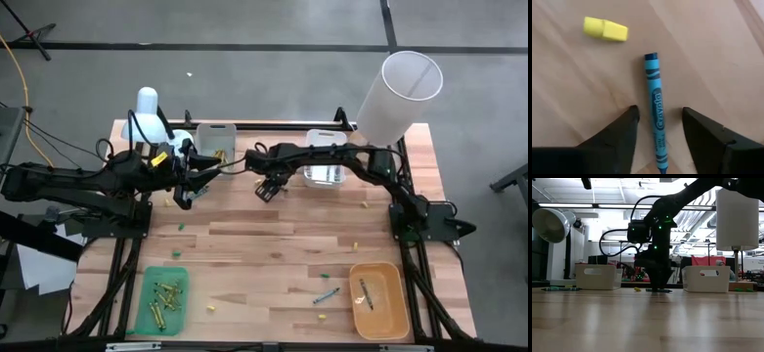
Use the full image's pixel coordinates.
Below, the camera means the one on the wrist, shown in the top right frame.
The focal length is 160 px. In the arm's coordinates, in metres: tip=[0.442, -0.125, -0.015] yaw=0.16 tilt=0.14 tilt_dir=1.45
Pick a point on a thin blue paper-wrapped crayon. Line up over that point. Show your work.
Thin blue paper-wrapped crayon: pixel (655, 104)
Where the gripper would land: (661, 113)
Offset right in the picture ≈ -0.007 m
Offset up in the picture ≈ 0.013 m
Picture right, in the arm's axes = (cos(yaw), sin(yaw)) = (cos(0.16), sin(0.16)) = (0.987, 0.159)
Picture up, in the arm's axes = (-sin(yaw), cos(yaw)) = (-0.159, 0.987)
Move = offset right × picture right + offset up × picture up = -0.007 × (0.987, 0.159) + 0.013 × (-0.159, 0.987) = (-0.009, 0.012) m
Goal = tip + move = (0.442, -0.125) + (-0.009, 0.012) = (0.433, -0.113) m
Distance to move = √((-0.009)² + 0.012²) = 0.015 m
Lined up before moving (within 0.02 m)? 0.015 < 0.02, so yes
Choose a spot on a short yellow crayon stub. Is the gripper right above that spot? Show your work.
Short yellow crayon stub: pixel (606, 29)
Where the gripper would land: (661, 113)
Offset right in the picture ≈ -0.032 m
Offset up in the picture ≈ 0.053 m
Picture right, in the arm's axes = (cos(yaw), sin(yaw)) = (cos(0.16), sin(0.16)) = (0.987, 0.159)
Picture up, in the arm's axes = (-sin(yaw), cos(yaw)) = (-0.159, 0.987)
Move = offset right × picture right + offset up × picture up = -0.032 × (0.987, 0.159) + 0.053 × (-0.159, 0.987) = (-0.040, 0.047) m
Goal = tip + move = (0.442, -0.125) + (-0.040, 0.047) = (0.402, -0.078) m
Distance to move = √((-0.040)² + 0.047²) = 0.062 m
Lined up (within 0.02 m)? 0.062 ≥ 0.02, so no
